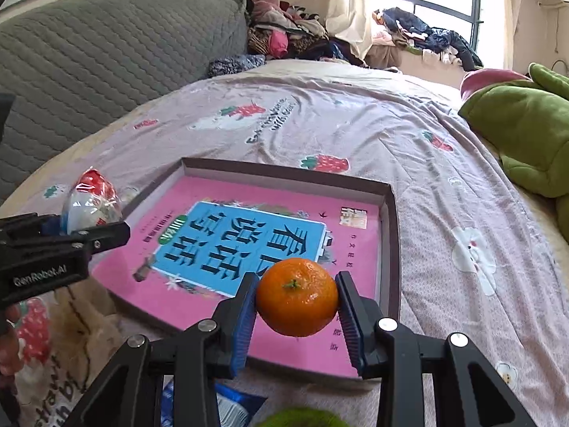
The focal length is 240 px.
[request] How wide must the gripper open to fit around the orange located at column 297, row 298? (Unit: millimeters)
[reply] roughly 36 mm
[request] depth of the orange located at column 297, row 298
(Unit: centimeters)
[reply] roughly 9.7 cm
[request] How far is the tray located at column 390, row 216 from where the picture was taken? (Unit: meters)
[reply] roughly 0.250 m
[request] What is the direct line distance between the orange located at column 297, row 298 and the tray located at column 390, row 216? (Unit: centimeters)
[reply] roughly 18.6 cm
